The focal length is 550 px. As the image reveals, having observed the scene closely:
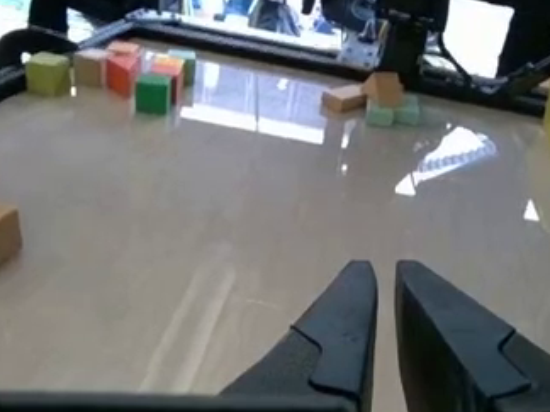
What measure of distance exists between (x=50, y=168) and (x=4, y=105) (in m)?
0.137

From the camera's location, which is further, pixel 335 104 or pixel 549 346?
pixel 335 104

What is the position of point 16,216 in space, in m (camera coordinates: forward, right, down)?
(0.336, -0.152, 0.006)

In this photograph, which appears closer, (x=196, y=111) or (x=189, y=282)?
(x=189, y=282)

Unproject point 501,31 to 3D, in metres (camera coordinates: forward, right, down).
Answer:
(1.043, 0.448, -0.346)

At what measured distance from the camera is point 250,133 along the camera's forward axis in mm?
539

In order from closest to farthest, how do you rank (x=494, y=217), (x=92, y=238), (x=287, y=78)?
1. (x=92, y=238)
2. (x=494, y=217)
3. (x=287, y=78)

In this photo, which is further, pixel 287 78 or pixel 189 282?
pixel 287 78

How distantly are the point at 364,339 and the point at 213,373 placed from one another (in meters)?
0.224

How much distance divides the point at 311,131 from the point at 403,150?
3.75 inches

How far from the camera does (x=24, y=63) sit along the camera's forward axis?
1.829 ft

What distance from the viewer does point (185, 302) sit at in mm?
323

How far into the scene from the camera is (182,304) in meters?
0.321

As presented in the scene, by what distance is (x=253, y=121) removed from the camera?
566 millimetres

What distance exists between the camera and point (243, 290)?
0.337 m

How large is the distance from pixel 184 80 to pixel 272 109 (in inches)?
4.35

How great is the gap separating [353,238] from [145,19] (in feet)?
1.848

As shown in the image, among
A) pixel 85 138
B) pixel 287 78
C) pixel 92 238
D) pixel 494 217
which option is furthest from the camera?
pixel 287 78

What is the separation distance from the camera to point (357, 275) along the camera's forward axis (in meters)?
0.095

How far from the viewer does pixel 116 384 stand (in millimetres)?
270

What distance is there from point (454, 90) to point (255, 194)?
0.401 meters

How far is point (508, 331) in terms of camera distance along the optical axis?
7.2 centimetres

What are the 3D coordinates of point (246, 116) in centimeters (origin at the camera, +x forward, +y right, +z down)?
(57.7, -2.8, -9.4)
